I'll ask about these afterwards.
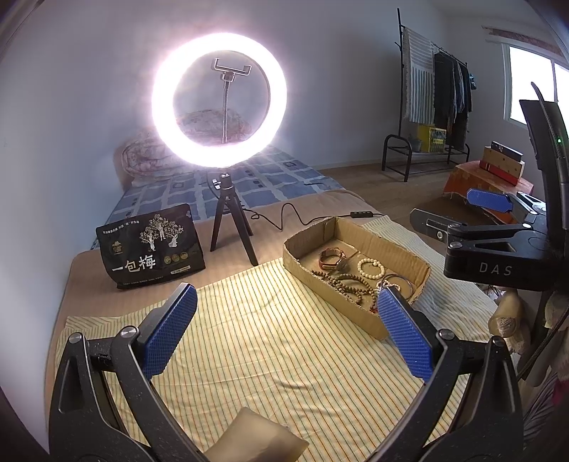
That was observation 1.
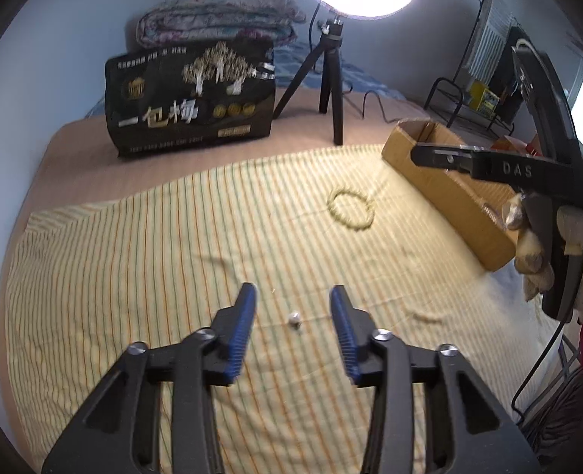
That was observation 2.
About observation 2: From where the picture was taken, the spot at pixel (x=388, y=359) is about 6.4 cm away.
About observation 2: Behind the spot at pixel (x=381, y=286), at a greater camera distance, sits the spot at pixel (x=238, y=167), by 6.1 cm.
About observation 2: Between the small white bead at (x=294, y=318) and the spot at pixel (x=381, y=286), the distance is 9.1 cm.
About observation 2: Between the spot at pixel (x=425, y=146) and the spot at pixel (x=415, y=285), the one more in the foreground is the spot at pixel (x=425, y=146).
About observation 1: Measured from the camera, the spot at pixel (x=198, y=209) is 73.4 cm away.
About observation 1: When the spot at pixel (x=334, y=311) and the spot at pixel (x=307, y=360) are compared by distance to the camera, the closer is the spot at pixel (x=307, y=360).
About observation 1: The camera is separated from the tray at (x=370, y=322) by 29.0 cm.
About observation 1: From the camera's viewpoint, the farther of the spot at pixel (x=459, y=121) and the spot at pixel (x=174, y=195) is the spot at pixel (x=459, y=121).
